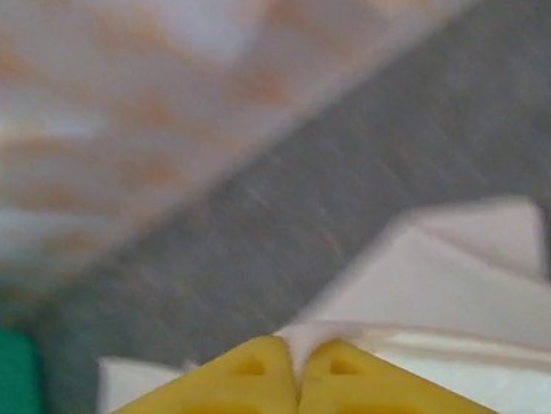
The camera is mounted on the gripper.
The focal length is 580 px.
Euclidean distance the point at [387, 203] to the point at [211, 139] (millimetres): 179
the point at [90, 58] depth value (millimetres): 391
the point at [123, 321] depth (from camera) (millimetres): 592
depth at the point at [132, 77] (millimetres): 419
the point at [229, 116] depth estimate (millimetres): 492
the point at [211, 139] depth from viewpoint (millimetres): 516
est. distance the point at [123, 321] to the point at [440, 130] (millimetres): 369
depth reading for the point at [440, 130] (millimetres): 398
